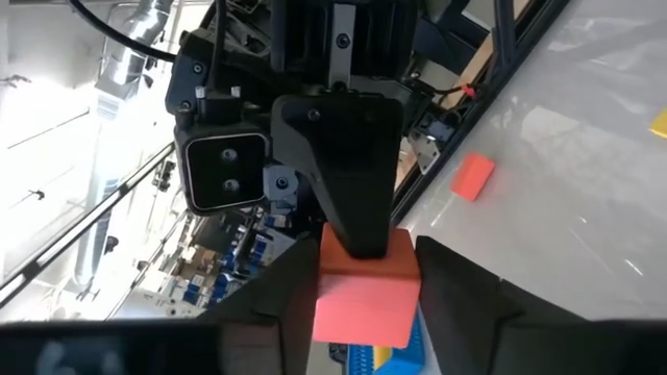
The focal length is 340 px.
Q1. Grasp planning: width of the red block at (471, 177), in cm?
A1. 3.8

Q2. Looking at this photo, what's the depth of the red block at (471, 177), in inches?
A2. 18.0

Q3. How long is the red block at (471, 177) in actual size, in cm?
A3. 5.9

